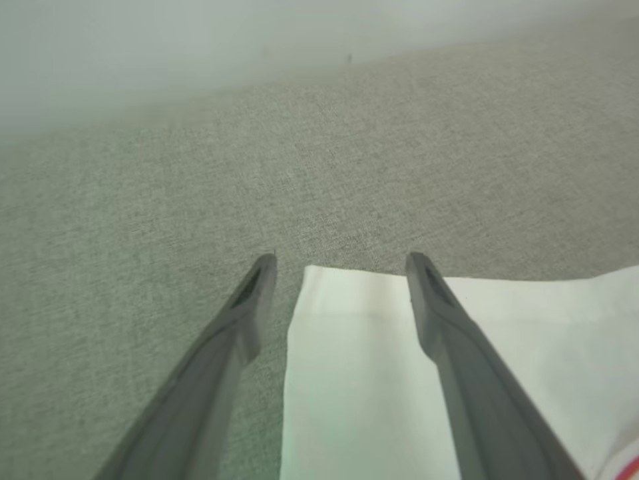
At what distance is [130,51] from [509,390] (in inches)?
14.27

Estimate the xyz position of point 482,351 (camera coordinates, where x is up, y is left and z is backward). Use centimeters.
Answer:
(-2.4, -3.6, -6.8)

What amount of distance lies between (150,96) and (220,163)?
0.710 feet

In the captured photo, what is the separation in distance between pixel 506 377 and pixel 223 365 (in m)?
0.060

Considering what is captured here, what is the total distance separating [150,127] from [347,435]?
0.187 meters

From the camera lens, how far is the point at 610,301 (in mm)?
138

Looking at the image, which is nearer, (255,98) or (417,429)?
(417,429)

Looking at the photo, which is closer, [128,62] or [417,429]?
[417,429]

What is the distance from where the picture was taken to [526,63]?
24.5 centimetres

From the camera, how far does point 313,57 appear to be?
358 mm

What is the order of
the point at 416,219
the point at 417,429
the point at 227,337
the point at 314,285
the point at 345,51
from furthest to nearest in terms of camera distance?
the point at 345,51, the point at 416,219, the point at 314,285, the point at 417,429, the point at 227,337

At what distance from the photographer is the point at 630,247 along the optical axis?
153 millimetres

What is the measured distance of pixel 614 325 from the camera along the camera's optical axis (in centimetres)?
13.2

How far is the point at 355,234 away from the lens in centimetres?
15.0

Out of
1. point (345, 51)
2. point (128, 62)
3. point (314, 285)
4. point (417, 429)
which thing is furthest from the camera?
point (345, 51)

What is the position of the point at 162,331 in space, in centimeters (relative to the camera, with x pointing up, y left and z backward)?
(-3.5, 5.9, -12.4)

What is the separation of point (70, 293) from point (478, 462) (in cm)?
15.1

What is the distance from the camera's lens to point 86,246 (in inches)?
5.64

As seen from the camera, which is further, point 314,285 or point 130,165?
point 130,165

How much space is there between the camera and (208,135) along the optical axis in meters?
0.186

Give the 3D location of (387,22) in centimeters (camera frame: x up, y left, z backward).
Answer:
(23.9, -7.5, -35.6)

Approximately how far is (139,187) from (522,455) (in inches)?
6.97

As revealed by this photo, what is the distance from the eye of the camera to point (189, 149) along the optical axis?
0.587 feet
